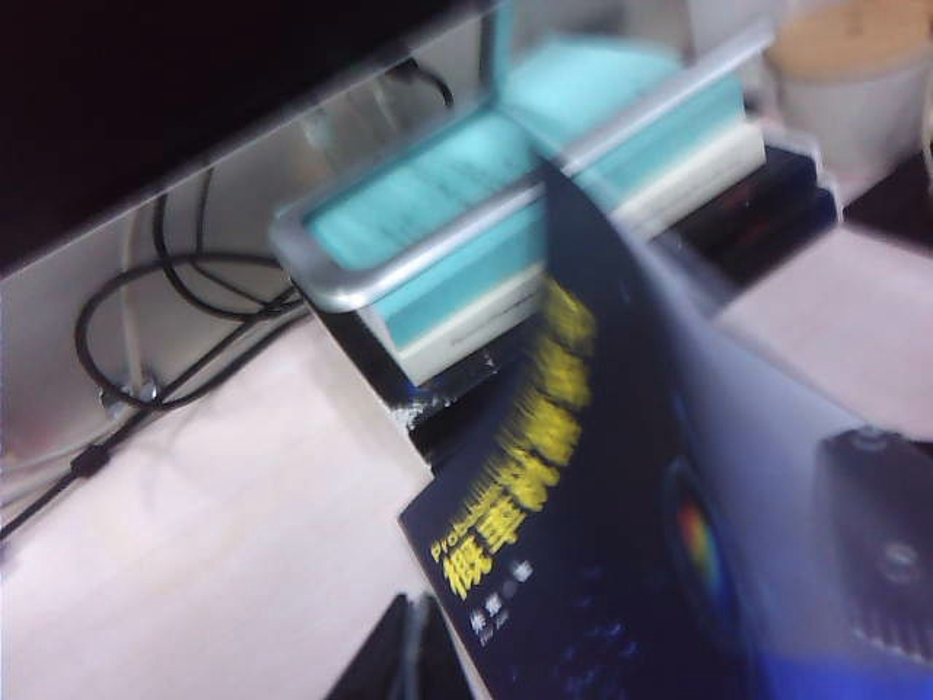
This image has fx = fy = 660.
[request] In the wrist cam, what up/down offset separates the end effector's pointing axis from the pale container @ (x=852, y=73)?
[reply] Up by 3.3 centimetres
[request] Please estimate how far the pale container @ (x=852, y=73) lies ahead of the gripper tips along its pointing axis.
[reply] About 35.7 centimetres
[request] What's the straight-line gap from fingertip to the metal monitor stand bar @ (x=438, y=250)?
[reply] About 26.1 centimetres
